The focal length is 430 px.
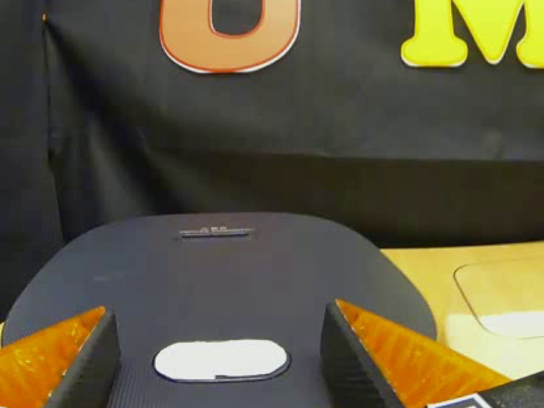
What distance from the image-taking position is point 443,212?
0.653m

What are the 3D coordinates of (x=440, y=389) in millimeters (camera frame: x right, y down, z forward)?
(46, 58, 96)

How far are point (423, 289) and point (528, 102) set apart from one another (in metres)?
0.356

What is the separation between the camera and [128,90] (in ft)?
2.275

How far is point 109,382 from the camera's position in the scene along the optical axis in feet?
0.414

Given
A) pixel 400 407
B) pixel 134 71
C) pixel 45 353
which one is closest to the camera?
pixel 400 407

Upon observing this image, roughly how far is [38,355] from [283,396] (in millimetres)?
81

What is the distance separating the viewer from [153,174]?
74.1 centimetres

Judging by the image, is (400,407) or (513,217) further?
(513,217)

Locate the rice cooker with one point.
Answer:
[219,321]

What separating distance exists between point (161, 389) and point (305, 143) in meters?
0.557

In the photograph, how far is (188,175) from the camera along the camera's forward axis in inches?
28.36

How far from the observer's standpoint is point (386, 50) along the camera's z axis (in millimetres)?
584

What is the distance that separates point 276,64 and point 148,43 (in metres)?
0.249

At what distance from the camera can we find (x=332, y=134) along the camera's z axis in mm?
636

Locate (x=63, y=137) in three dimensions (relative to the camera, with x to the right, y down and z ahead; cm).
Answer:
(-43.0, -14.5, 76.7)

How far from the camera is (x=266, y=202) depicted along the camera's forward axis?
711 millimetres

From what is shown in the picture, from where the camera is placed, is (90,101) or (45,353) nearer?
(45,353)
